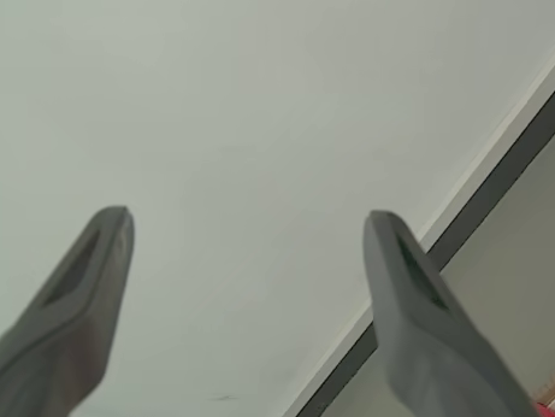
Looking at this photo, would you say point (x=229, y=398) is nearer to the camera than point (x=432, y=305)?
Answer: No.
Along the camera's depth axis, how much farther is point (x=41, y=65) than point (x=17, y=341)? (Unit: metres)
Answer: About 0.598 m.
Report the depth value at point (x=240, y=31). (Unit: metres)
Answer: About 0.665 m.
